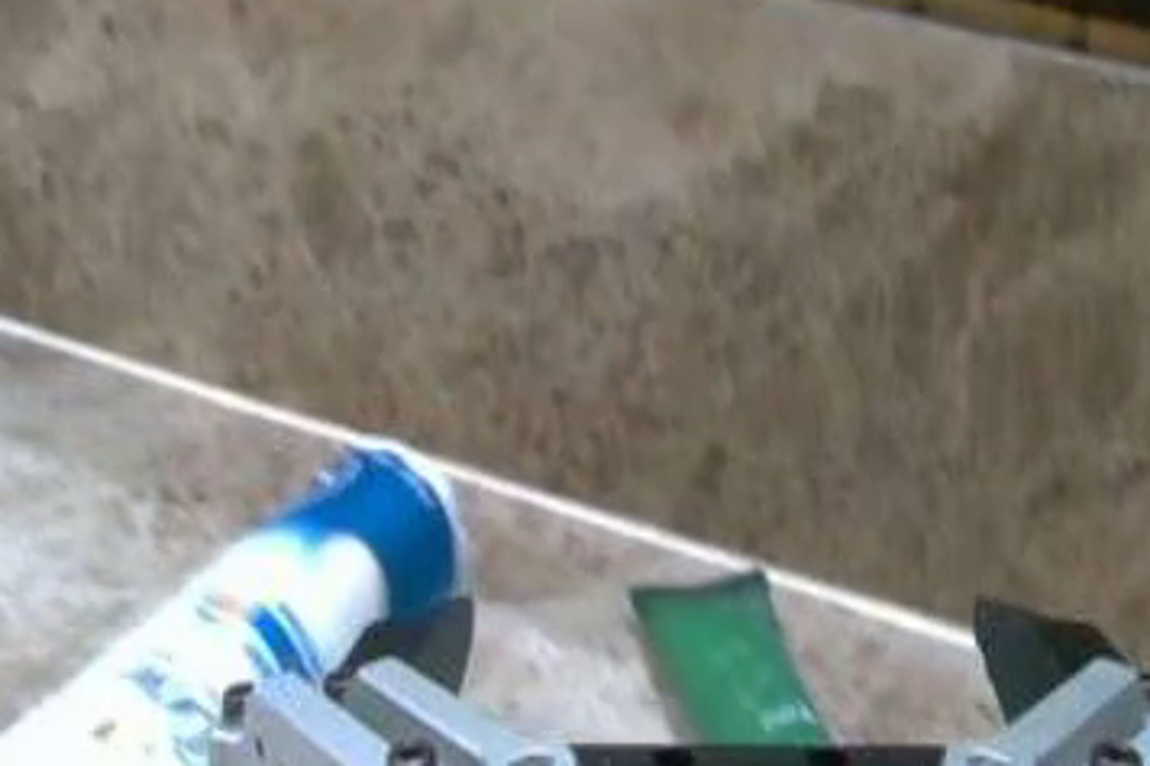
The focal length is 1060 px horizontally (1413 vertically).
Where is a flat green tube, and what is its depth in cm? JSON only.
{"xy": [712, 654], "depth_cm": 24.8}
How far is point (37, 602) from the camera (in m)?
0.250
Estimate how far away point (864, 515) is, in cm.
29.4
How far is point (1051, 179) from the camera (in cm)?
26.5
